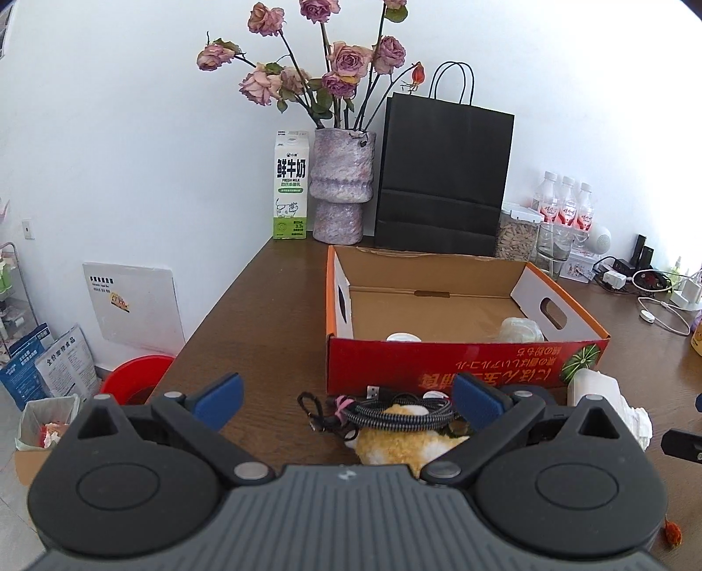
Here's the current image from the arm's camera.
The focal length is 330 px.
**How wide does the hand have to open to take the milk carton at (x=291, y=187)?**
6.9cm

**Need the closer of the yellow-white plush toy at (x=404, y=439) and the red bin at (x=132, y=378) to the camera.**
The yellow-white plush toy

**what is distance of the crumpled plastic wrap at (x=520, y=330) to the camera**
32.7cm

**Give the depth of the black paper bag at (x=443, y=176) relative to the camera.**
60.6cm

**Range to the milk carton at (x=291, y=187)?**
65.1cm

